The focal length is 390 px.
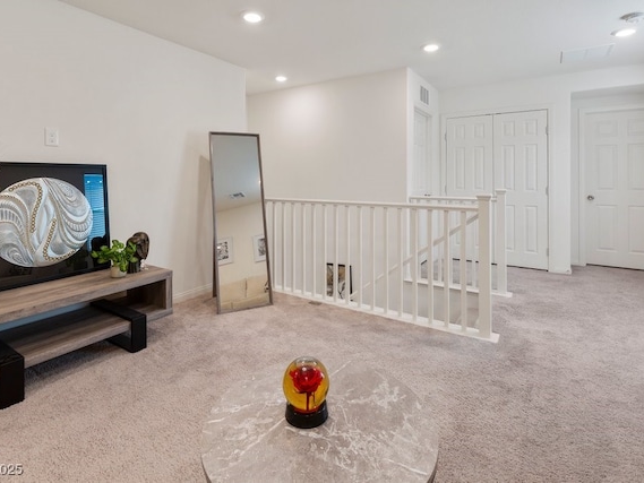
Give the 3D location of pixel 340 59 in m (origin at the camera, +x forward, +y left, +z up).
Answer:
(3.84, -0.18, 1.77)

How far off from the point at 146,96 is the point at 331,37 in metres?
1.58

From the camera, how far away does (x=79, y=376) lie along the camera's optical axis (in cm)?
220

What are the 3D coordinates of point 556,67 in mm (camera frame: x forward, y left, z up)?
(4285, -2535, 1886)

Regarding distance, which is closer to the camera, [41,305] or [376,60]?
[41,305]

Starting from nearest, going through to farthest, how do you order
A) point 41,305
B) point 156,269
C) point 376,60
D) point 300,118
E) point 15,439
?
point 15,439 → point 41,305 → point 156,269 → point 376,60 → point 300,118

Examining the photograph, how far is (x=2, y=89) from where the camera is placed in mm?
2353

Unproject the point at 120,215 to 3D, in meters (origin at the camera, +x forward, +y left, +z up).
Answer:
(3.01, 1.54, 0.20)

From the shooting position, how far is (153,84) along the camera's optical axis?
10.5ft

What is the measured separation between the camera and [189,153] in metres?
3.52

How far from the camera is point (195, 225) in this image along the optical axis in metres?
3.62

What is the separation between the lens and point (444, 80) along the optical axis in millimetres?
4776

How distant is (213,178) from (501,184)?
368cm

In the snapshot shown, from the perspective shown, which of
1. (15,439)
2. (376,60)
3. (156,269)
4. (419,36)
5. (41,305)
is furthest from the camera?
(376,60)

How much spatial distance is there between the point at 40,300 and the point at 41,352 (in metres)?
0.27

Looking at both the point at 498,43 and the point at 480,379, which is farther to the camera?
the point at 498,43

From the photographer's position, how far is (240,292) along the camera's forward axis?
3.42 meters

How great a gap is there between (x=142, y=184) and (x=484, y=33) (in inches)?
120

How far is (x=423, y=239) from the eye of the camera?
4.90 m

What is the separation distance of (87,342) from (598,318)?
3639 millimetres

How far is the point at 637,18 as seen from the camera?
2985 mm

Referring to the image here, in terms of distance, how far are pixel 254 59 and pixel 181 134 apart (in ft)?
3.46

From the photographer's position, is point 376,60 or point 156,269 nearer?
point 156,269
